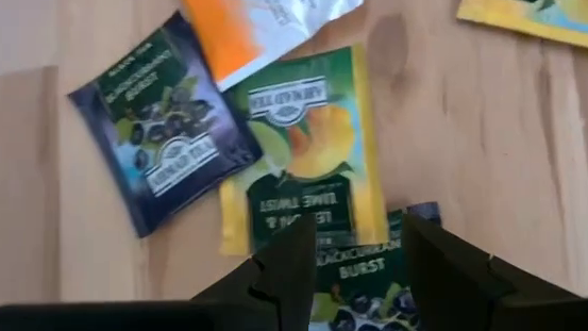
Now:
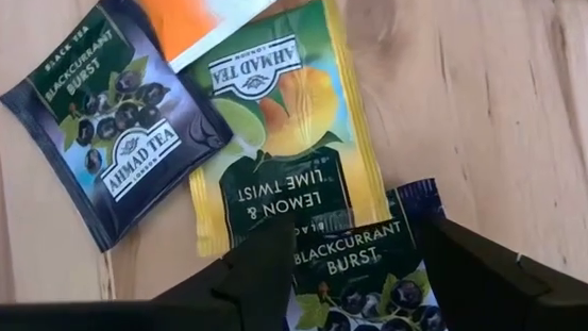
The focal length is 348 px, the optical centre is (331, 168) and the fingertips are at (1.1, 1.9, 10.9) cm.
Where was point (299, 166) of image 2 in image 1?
[315, 188]
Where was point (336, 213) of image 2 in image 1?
[342, 231]
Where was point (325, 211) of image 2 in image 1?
[334, 229]
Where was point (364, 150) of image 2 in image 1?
[372, 180]
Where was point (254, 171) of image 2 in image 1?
[277, 187]
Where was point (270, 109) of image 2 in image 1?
[296, 136]
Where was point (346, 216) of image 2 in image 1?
[350, 235]
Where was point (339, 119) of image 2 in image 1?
[354, 152]
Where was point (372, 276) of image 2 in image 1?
[378, 283]
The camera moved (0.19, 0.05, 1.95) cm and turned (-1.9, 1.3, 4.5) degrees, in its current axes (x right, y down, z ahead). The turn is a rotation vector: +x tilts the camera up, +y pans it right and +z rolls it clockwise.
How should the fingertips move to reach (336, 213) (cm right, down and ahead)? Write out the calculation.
Match in image 1: (342, 231)
Lens distortion: small
Without the rotation = (342, 231) rotated by (1.9, -1.3, -4.5) degrees = (338, 218)
Disparity in y = 218 - 213 = 5 px, too small to triangulate
Depth: about 10.6 cm
Right of the camera = (x - centre x) * depth / focal length = (336 - 331) * 10.6 / 348 = 0.2 cm
Down from the camera = (y - centre y) * depth / focal length = (213 - 168) * 10.6 / 348 = 1.4 cm
Offset = (right, down, depth) - fingertips = (0.2, 1.4, 10.6) - (1.1, 1.9, 10.9) = (-0.9, -0.5, -0.3) cm
Between the fingers? yes
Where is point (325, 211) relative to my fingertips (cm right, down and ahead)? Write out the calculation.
Match in image 1: (334, 229)
Lens distortion: small
Without the rotation = (334, 229) rotated by (1.9, -1.3, -4.5) degrees = (330, 217)
Disparity in y = 217 - 211 = 6 px, too small to triangulate
Depth: about 10.7 cm
Right of the camera = (x - centre x) * depth / focal length = (325 - 331) * 10.7 / 348 = -0.2 cm
Down from the camera = (y - centre y) * depth / focal length = (211 - 168) * 10.7 / 348 = 1.3 cm
Offset = (right, down, depth) - fingertips = (-0.2, 1.3, 10.7) - (1.1, 1.9, 10.9) = (-1.3, -0.6, -0.2) cm
Between the fingers? yes
